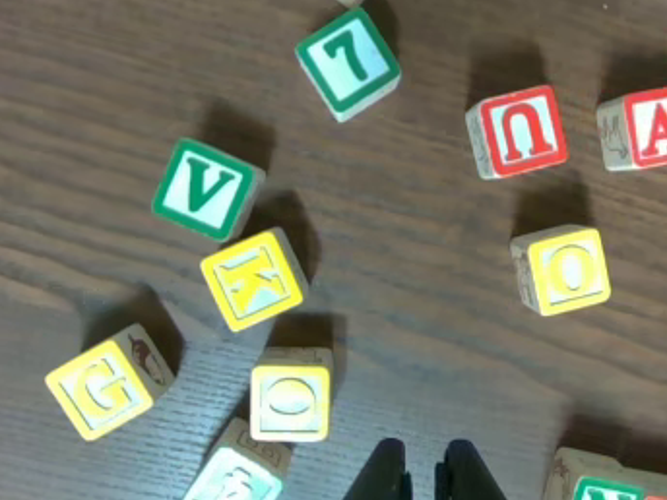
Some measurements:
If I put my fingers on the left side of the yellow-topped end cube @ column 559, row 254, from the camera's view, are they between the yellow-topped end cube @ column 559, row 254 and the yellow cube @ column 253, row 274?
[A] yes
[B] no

[A] yes

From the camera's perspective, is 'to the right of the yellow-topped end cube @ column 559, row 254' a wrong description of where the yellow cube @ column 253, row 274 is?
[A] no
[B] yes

[B] yes

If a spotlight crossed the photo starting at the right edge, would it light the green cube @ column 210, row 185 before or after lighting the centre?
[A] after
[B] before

[A] after

